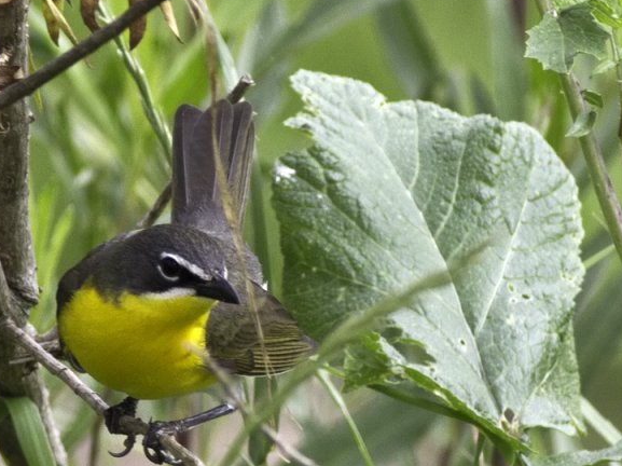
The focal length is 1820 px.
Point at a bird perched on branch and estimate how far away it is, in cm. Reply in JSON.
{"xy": [180, 287], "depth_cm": 70.1}
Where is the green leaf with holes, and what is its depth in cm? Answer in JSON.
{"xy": [426, 230], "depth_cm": 58.5}
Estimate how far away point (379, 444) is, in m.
0.75
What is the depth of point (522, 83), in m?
0.74
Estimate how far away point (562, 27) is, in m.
0.50
